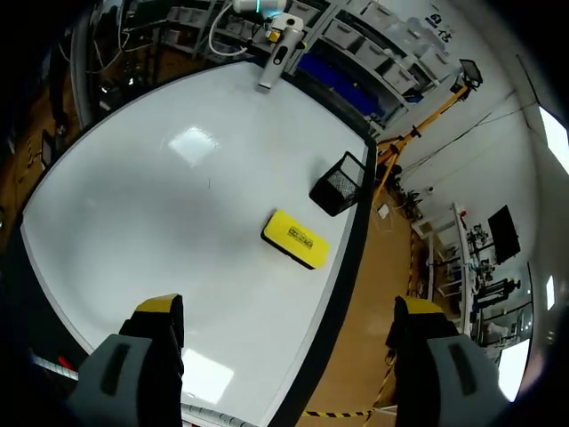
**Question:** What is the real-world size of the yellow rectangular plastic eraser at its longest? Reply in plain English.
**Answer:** Somewhere around 11.0cm.

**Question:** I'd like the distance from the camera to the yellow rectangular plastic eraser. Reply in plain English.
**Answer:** That's 28.2cm.

